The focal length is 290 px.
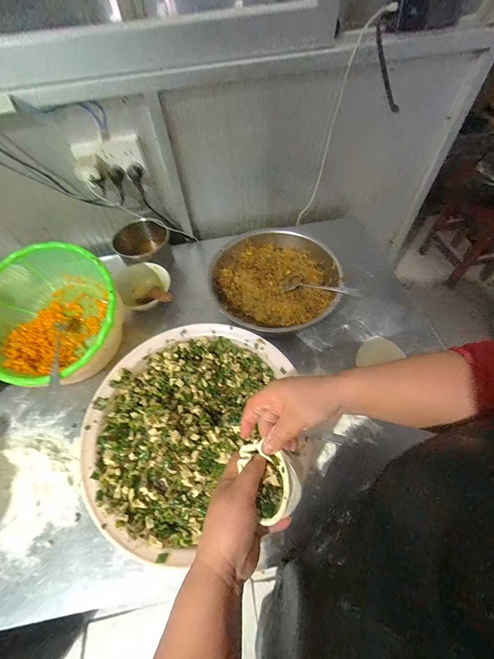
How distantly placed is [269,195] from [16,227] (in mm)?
720

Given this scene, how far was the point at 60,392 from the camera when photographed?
64.8cm

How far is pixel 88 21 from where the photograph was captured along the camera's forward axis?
51.1 cm

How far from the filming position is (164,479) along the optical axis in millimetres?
427

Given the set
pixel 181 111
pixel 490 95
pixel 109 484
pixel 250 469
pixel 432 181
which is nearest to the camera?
pixel 250 469

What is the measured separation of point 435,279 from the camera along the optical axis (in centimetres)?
219.9

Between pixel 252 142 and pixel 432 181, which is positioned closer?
pixel 252 142

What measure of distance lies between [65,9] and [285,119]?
1.474 ft

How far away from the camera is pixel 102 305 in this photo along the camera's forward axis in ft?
2.225

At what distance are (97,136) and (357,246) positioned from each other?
1.098m

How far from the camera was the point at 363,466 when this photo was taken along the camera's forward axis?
544 mm

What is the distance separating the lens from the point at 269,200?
89.8 cm

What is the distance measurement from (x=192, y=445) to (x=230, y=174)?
71.7 cm

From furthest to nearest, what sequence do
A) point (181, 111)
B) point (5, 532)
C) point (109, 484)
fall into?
point (181, 111)
point (5, 532)
point (109, 484)

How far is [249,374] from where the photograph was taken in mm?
535

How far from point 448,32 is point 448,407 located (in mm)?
829

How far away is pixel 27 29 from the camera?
509mm

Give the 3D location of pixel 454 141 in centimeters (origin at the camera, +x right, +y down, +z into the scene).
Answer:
(98.4, -89.4, 137.9)

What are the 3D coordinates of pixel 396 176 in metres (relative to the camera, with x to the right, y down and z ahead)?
(0.534, -0.547, 1.037)

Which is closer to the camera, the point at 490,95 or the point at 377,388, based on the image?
the point at 377,388

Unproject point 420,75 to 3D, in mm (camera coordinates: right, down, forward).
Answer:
(460, -676, 772)

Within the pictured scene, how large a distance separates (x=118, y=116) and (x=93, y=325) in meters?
0.459

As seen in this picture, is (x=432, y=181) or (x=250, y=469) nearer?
(x=250, y=469)
